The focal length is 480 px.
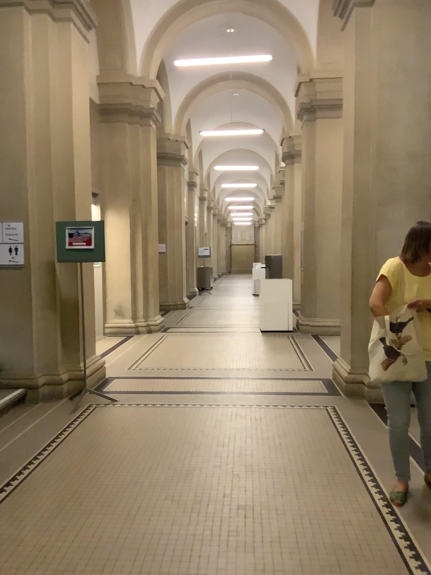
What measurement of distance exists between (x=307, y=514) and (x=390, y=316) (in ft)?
3.97

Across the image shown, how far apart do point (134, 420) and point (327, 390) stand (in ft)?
6.57

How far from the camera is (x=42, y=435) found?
12.8 feet

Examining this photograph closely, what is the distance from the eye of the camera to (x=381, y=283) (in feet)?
9.10

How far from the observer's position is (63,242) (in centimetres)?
468

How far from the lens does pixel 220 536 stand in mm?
2473

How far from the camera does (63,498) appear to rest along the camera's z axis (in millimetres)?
2861

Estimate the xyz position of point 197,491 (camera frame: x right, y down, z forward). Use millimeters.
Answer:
(-116, 1270, 2936)

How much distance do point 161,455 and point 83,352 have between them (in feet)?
5.58

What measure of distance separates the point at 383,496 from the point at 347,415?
1.38 meters

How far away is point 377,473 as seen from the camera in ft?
10.4

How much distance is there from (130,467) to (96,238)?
7.45 ft

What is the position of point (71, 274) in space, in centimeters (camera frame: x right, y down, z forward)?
(-143, -12, 471)

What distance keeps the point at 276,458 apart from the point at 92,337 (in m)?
2.38

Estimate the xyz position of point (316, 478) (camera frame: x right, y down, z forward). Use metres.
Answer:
(0.65, 1.25, 3.09)

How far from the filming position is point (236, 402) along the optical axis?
463 cm

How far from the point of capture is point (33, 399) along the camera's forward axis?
15.5 ft

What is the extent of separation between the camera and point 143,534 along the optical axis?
8.20 ft
